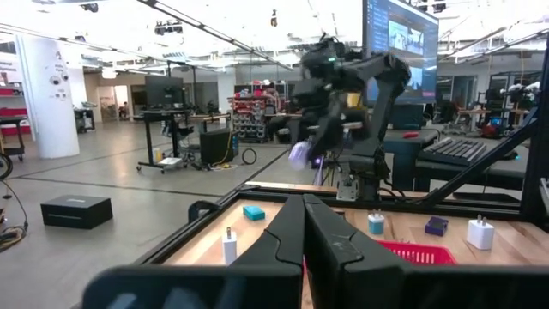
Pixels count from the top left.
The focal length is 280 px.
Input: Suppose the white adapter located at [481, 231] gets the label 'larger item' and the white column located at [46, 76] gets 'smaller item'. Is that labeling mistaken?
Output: Yes
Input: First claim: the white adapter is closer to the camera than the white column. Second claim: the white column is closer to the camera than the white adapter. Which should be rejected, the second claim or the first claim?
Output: The second claim
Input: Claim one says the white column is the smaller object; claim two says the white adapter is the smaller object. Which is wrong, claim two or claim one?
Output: Claim one
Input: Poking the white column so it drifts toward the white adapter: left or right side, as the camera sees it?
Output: Left
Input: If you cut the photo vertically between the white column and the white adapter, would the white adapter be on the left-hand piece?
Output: No
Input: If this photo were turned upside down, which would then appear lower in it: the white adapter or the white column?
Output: The white column
